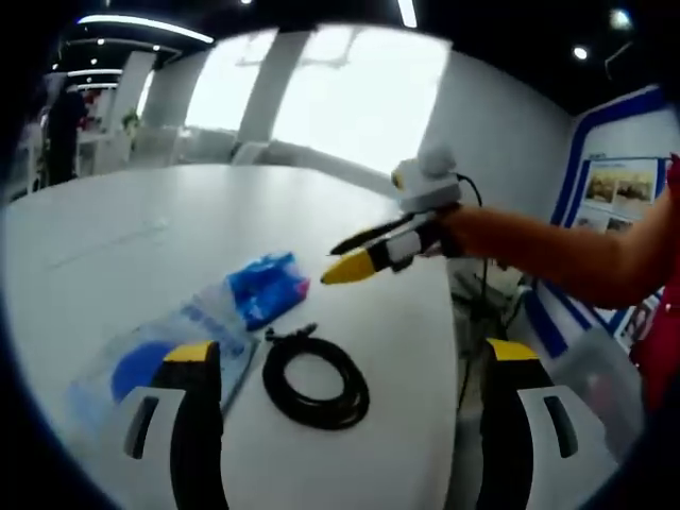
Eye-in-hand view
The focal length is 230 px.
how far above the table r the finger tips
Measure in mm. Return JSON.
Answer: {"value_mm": 115}
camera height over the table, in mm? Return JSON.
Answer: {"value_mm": 206}
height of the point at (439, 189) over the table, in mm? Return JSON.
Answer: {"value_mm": 209}
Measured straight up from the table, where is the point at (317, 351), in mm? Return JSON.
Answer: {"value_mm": 0}
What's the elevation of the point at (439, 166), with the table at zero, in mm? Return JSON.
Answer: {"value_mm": 234}
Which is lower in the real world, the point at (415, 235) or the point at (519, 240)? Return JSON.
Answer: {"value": "point at (415, 235)"}
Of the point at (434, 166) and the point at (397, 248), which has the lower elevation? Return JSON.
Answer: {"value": "point at (397, 248)"}
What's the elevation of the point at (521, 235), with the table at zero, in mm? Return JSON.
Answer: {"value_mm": 207}
